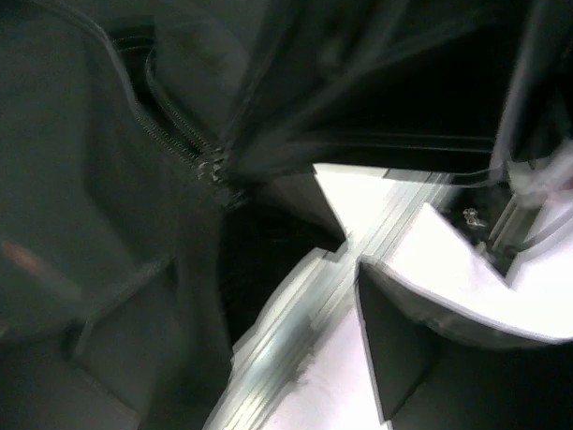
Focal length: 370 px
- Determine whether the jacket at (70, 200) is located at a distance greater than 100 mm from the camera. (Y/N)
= Y.
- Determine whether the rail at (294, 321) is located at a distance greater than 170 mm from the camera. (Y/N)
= Y.
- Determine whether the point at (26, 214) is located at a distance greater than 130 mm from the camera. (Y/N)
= Y.
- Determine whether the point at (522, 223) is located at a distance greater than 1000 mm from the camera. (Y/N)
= N.
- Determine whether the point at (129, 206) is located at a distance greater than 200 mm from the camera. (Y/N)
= Y.
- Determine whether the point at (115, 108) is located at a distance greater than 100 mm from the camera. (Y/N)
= Y.
